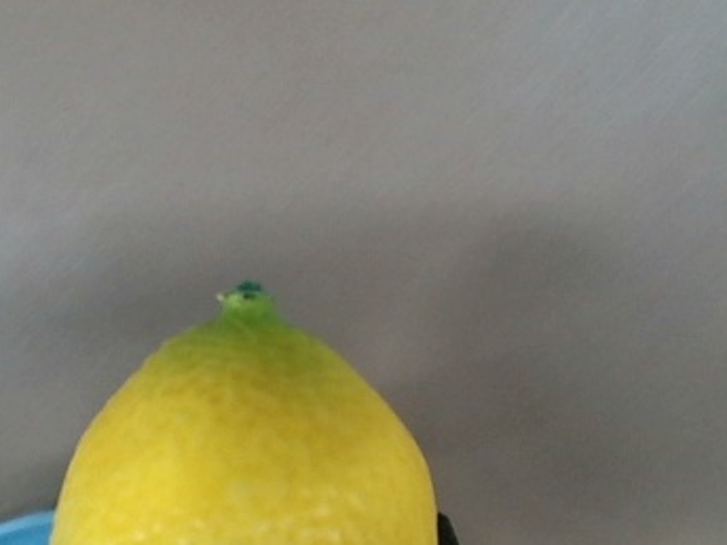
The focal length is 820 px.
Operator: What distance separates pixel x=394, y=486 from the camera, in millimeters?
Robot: approximately 127 mm
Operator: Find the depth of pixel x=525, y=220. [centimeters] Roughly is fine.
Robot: approximately 21 cm
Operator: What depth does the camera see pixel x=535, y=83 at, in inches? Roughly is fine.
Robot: approximately 8 in
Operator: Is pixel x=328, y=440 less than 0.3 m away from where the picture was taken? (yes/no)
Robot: yes
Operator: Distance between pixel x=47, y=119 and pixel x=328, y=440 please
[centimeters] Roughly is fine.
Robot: approximately 14 cm
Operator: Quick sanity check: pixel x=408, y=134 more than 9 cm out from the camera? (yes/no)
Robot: yes
